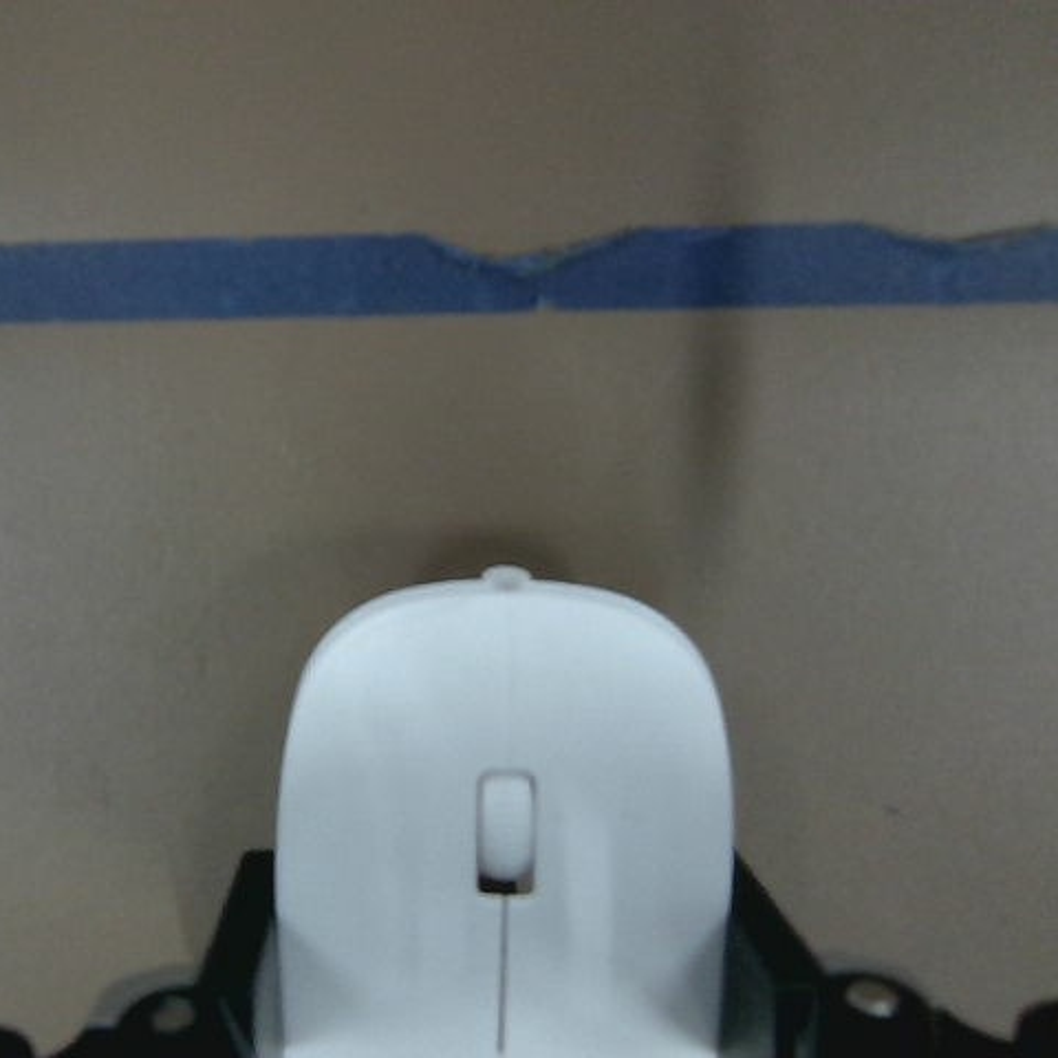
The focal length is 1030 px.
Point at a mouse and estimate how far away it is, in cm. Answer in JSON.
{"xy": [505, 854], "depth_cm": 12.8}
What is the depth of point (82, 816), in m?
0.16
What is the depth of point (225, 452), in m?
0.14
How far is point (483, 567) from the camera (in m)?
0.15
